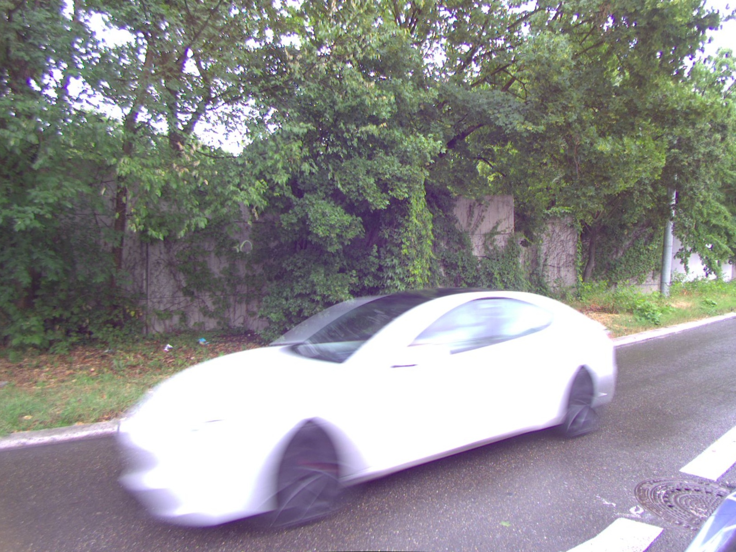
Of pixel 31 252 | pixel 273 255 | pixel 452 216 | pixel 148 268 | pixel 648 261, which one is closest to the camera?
pixel 31 252

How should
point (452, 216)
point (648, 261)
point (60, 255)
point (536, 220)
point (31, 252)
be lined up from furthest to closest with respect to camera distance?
point (648, 261) → point (536, 220) → point (452, 216) → point (60, 255) → point (31, 252)

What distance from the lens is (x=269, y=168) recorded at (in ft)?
20.0

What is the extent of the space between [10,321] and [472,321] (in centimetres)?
713

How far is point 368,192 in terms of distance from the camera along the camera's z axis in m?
6.92

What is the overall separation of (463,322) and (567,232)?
1274cm

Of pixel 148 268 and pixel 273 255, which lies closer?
pixel 148 268

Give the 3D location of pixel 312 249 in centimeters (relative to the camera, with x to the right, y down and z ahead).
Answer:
(-99, -46, 824)

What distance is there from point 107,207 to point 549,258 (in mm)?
13209

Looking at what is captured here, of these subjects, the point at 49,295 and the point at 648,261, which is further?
the point at 648,261

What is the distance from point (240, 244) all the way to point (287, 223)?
3183 mm

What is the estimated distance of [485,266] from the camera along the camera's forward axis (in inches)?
453

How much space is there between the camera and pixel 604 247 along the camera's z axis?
19.0 m

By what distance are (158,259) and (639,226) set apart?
16.7 metres

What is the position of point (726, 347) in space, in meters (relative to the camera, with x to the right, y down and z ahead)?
(7.07, 1.36, 8.90)

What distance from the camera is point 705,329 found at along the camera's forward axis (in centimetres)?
1167

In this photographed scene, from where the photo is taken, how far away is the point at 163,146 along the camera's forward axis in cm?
586

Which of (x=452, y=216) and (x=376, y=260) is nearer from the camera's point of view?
(x=376, y=260)

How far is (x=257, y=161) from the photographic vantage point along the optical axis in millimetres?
6087

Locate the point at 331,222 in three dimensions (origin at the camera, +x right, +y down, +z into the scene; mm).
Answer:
(-531, -754, 6730)

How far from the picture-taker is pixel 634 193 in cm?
1526

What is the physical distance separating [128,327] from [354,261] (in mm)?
4178

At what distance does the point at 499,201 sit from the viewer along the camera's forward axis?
11941mm
